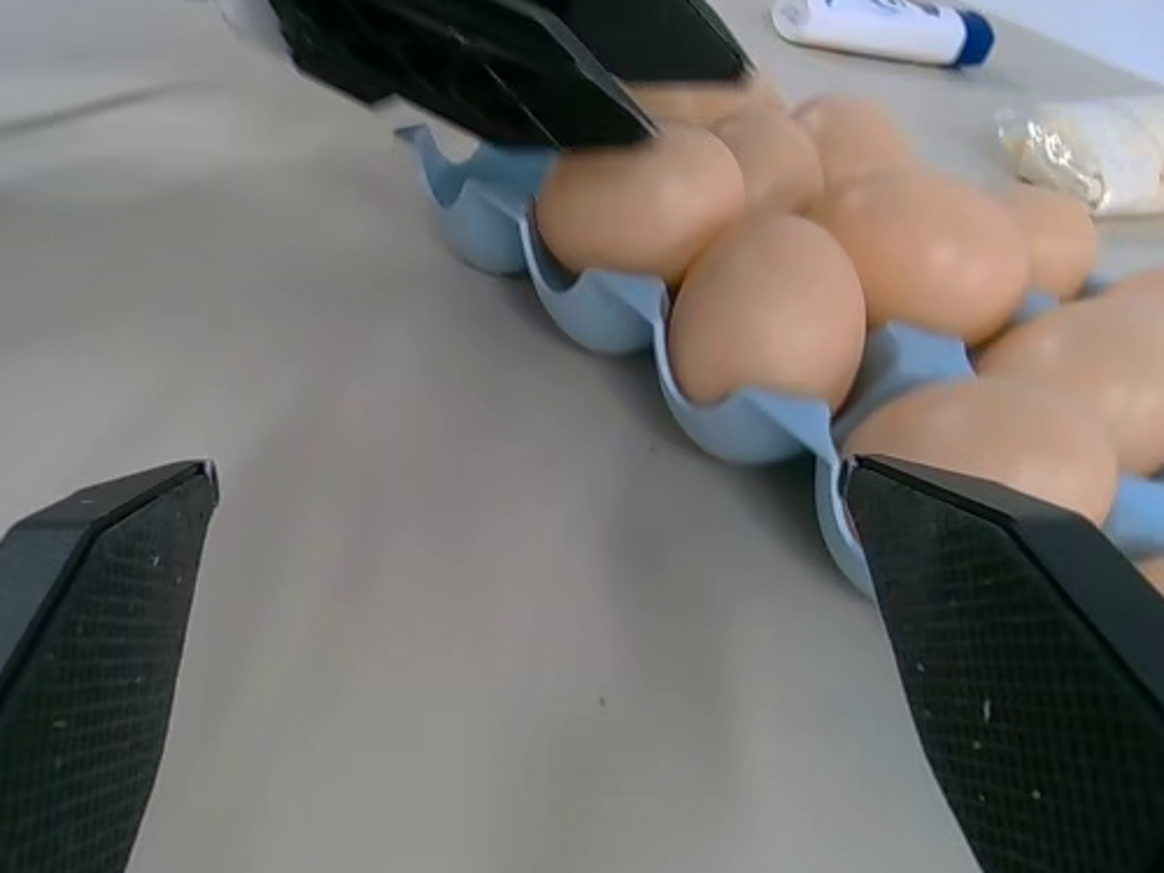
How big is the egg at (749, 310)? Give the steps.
Physical span ≈ 4.1 cm
Edges: (674, 309), (865, 312)
Span in the image = √((865 - 674)² + (312 - 309)²) = 191 px
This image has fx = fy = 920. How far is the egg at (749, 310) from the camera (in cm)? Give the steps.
Distance from the camera = focal length · physical span / span in the image = 920 · 4.1 / 191 = 19.7 cm
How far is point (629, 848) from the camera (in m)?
0.14
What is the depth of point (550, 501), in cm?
19.8
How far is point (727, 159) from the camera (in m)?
0.22
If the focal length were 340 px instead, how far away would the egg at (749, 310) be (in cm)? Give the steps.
Distance from the camera = focal length · physical span / span in the image = 340 · 4.1 / 191 = 7.3 cm
